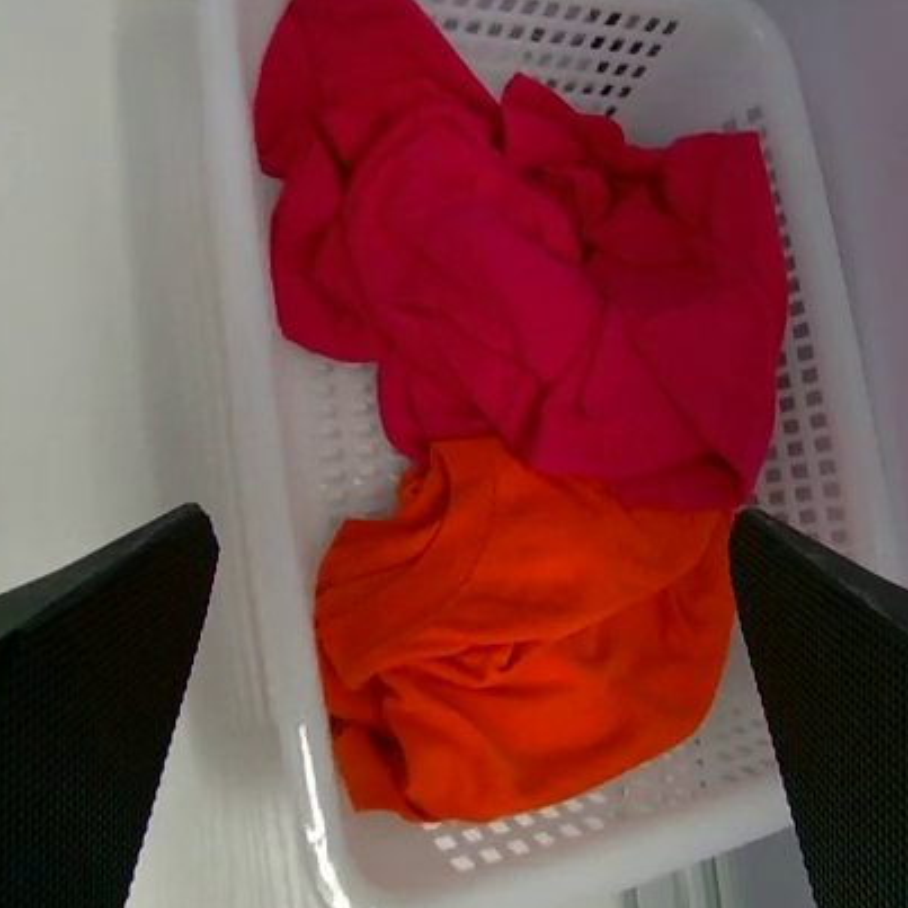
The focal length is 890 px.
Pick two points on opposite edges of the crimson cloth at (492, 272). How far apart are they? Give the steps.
Actual size: about 18.5 cm
Opposite edges: (401, 450), (576, 112)
Size in pixels = sqrt((576 - 401)^2 + (450 - 112)^2) = 381 px
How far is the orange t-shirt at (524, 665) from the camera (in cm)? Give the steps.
Actual size: about 13.3 cm
Opposite edges: (524, 467), (524, 809)
Size in pixels = 809 - 467 = 342 px
Distance = focal length * actual size / size in pixels = 890 * 13.3 / 342 = 34.6 cm
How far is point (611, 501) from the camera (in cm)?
38.5
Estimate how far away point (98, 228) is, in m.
0.36
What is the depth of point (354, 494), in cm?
38.3
